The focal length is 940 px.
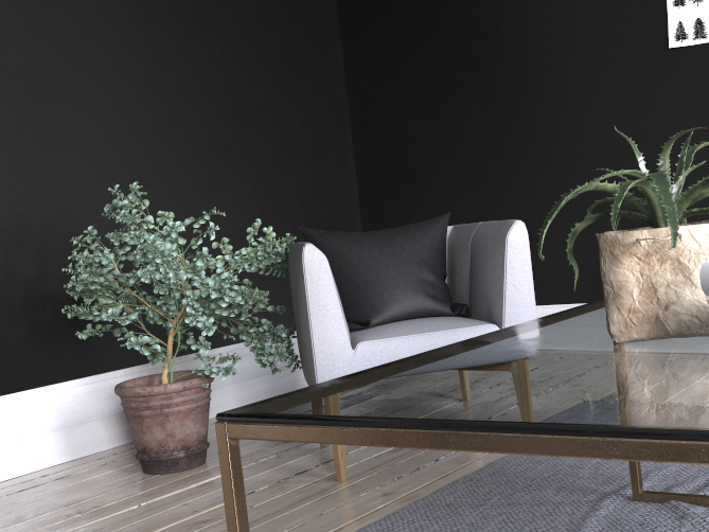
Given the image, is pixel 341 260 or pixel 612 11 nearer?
pixel 341 260

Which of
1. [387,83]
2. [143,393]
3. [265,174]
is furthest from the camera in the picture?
[387,83]

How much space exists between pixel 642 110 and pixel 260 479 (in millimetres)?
2606

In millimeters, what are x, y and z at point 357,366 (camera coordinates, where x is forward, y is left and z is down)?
(3132, -12, 332)

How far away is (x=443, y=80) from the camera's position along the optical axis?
524cm

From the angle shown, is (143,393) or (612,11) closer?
(143,393)

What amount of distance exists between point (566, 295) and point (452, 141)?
3.56 ft

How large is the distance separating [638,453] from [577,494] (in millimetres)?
1750

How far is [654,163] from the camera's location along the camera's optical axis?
14.8ft

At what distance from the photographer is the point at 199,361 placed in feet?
15.2

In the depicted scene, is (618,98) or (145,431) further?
(618,98)

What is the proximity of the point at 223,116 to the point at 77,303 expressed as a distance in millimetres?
1296

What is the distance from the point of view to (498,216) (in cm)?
510

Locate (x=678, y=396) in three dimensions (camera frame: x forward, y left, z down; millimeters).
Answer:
(1116, -391, 158)

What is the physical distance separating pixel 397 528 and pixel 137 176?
2.49 m

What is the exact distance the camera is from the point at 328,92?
18.2ft

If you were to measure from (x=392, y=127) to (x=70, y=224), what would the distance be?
2.07 meters

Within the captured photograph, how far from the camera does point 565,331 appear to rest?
187 centimetres

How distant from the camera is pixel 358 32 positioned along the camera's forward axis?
5.59 metres

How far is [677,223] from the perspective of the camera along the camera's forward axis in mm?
1383

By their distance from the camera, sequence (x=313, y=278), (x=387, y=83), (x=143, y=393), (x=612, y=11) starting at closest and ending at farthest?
1. (x=313, y=278)
2. (x=143, y=393)
3. (x=612, y=11)
4. (x=387, y=83)

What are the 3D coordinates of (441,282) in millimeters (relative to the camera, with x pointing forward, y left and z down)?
(3507, -326, 61)

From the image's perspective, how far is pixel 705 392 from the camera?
1.12 metres
